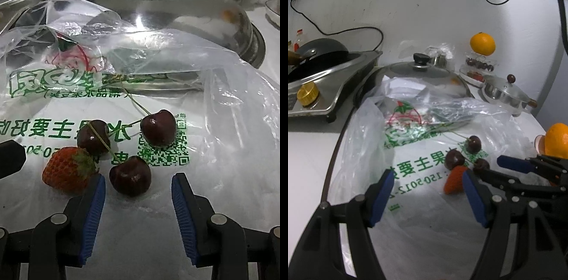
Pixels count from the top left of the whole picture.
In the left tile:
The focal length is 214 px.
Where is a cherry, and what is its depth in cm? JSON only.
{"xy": [130, 176], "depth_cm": 13.1}
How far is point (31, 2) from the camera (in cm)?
24.5
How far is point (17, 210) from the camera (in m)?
0.14
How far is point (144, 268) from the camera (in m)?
0.11
